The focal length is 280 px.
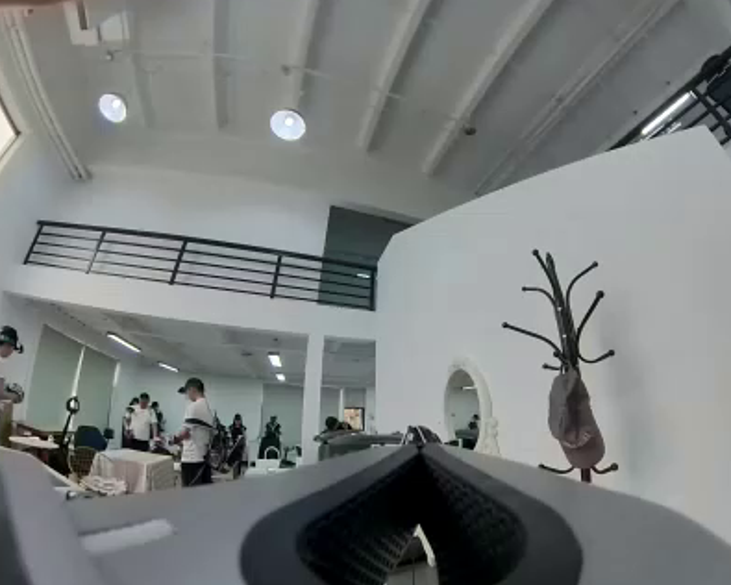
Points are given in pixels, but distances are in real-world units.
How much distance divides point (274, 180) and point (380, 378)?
13.805ft

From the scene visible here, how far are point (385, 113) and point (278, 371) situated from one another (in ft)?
18.633

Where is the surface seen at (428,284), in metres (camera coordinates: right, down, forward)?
(0.600, -0.084, 2.639)

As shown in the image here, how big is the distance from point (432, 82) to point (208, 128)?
4.323m

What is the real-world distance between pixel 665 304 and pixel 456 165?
5745 millimetres

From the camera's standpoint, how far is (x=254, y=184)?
17.151ft

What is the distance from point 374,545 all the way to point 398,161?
6.483 metres

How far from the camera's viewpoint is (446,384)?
74.69 inches

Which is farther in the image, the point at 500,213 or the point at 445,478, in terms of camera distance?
the point at 500,213

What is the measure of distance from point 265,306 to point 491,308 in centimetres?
342.0

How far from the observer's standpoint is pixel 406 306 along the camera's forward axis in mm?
3131

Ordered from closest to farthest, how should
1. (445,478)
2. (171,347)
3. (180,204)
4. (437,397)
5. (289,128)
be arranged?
(445,478) → (437,397) → (289,128) → (180,204) → (171,347)

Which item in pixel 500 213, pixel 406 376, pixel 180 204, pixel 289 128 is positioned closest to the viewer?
pixel 500 213

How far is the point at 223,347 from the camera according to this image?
489.0 cm

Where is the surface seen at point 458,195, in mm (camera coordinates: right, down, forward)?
(2070, -2283, 6053)

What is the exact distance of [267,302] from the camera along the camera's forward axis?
421.1 centimetres

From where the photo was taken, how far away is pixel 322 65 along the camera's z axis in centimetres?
402.3

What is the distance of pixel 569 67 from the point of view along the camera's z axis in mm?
3122

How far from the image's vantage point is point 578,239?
1032 mm

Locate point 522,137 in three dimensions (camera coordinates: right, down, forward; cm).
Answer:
(295.0, -312.5, 457.4)

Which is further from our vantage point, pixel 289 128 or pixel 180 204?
pixel 180 204

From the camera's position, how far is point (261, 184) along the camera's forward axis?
5.269m

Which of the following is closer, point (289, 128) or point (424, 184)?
point (289, 128)
